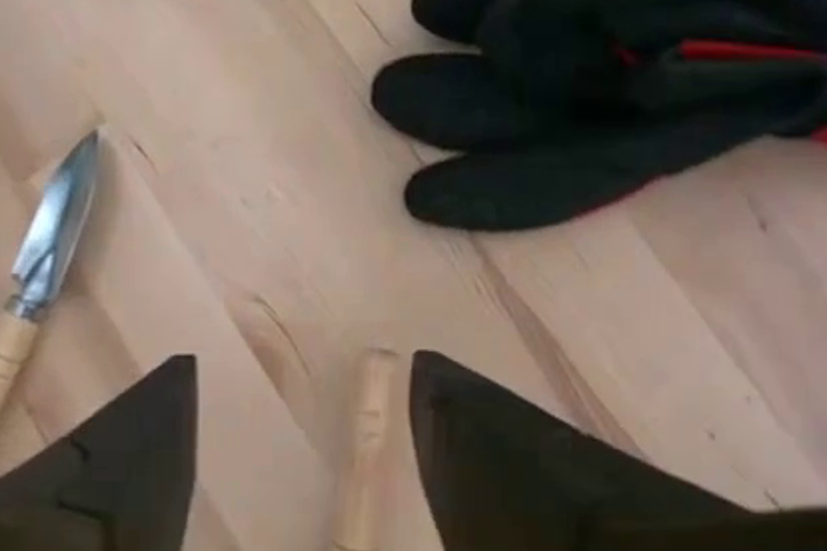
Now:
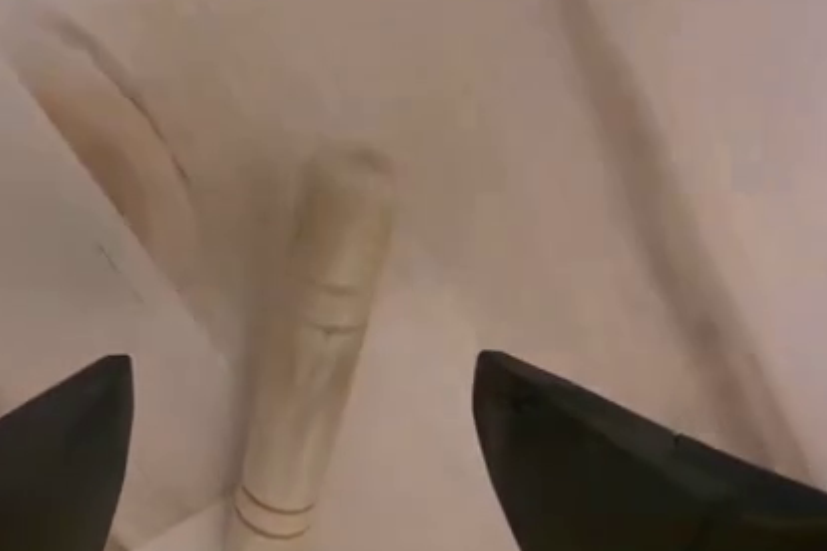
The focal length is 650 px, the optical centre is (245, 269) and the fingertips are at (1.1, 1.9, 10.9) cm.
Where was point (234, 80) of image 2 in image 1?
[326, 318]
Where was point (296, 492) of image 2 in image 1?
[361, 538]
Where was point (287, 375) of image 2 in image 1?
[351, 463]
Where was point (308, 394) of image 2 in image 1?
[361, 473]
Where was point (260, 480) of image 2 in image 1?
[341, 532]
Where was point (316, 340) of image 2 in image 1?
[362, 441]
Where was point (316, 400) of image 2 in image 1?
[365, 477]
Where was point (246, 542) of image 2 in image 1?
out of view
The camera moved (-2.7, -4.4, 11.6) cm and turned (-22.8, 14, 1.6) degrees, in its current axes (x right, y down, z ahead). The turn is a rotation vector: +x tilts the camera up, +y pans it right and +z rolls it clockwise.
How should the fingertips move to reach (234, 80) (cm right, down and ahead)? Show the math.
Same point in image 1: (326, 318)
Lens distortion: small
Without the rotation = (326, 318) rotated by (22.8, -14, -1.6) degrees = (162, 50)
Disparity in x = 162 − 234 = -72 px
Pixels from centre = 162 − 245 = -83 px
Depth = (focal length × move right − pixels from centre × move ahead) ÷ disparity = (650 × (-2.7) − (-83) × 11.6) ÷ (-72) = (-1755 − (-962.8)) ÷ (-72) = -792.2 ÷ (-72) = 11.0 cm
Right of the camera = (x − centre x) × depth ÷ focal length = (234 − 245) × 11.0 ÷ 650 = -0.2 cm
Down from the camera = (y − centre y) × depth ÷ focal length = (80 − 269) × 11.0 ÷ 650 = -3.2 cm
From the fingertips = (right, down, depth) − fingertips = (-0.2, -3.2, 11.0) − (1.1, 1.9, 10.9) = (-1.3, -5.1, 0.1) cm
If I closed now, would that point be between the fingertips? no
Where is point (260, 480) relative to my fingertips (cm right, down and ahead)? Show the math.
Same point in image 1: (341, 532)
Lens distortion: small
Without the rotation = (341, 532) rotated by (22.8, -14, -1.6) degrees = (181, 258)
Disparity in y = 258 − 480 = -222 px
Pixels from centre = 258 − 269 = -11 px
Depth = (focal length × move down − pixels from centre × move ahead) ÷ disparity = (650 × (-4.4) − (-11) × 11.6) ÷ (-222) = (-2860 − (-127.6)) ÷ (-222) = -2732.4 ÷ (-222) = 12.3 cm
Right of the camera = (x − centre x) × depth ÷ focal length = (260 − 245) × 12.3 ÷ 650 = 0.3 cm
Down from the camera = (y − centre y) × depth ÷ focal length = (480 − 269) × 12.3 ÷ 650 = 4.0 cm
From the fingertips = (right, down, depth) − fingertips = (0.3, 4.0, 12.3) − (1.1, 1.9, 10.9) = (-0.8, 2.1, 1.4) cm
If I closed now, would that point be between the fingertips? no
